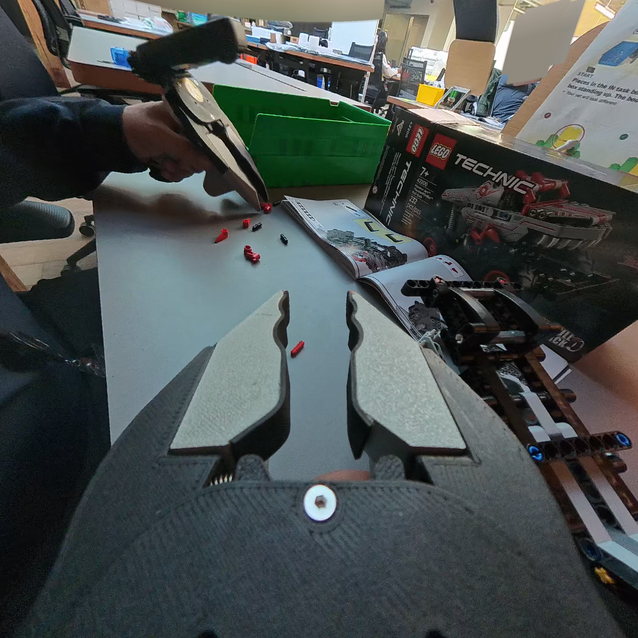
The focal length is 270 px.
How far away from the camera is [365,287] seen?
11.79 inches

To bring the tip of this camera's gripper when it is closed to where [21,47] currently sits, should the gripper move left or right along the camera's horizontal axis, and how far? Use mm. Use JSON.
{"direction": "left", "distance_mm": 1010}

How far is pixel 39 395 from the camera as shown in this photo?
7.37 inches

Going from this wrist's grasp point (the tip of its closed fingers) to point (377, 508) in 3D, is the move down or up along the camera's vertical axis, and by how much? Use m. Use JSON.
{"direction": "down", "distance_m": 0.049}

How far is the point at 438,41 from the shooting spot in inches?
188.56

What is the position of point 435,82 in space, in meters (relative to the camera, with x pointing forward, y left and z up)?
(4.075, -1.773, 3.604)

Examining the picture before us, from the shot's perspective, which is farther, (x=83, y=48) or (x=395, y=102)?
(x=395, y=102)

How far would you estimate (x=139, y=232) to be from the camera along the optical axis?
303 mm

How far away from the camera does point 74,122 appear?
0.941ft

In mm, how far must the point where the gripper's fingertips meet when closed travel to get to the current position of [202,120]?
294

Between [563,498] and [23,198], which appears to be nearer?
[563,498]

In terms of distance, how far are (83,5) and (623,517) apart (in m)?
5.046

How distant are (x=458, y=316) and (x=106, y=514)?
15.9cm

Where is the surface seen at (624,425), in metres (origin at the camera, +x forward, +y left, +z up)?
(0.222, -0.254, -0.088)

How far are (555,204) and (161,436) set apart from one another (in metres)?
0.332

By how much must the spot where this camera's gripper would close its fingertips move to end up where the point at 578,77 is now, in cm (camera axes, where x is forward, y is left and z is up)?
(17.6, -31.9, 28.3)

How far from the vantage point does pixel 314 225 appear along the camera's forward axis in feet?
1.195

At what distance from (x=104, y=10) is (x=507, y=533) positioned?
4.625 m

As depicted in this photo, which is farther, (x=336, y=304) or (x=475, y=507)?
(x=336, y=304)

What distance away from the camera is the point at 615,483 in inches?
4.36

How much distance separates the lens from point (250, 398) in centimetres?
7.5

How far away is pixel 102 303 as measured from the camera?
0.224 metres

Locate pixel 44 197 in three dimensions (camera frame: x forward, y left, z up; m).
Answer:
(0.320, 0.328, 0.146)

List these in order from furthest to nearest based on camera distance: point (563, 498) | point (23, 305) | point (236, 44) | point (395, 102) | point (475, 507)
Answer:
point (395, 102)
point (236, 44)
point (23, 305)
point (563, 498)
point (475, 507)

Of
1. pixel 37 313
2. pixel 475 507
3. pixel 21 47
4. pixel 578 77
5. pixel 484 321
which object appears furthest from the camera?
pixel 21 47

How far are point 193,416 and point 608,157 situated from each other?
48.6 centimetres
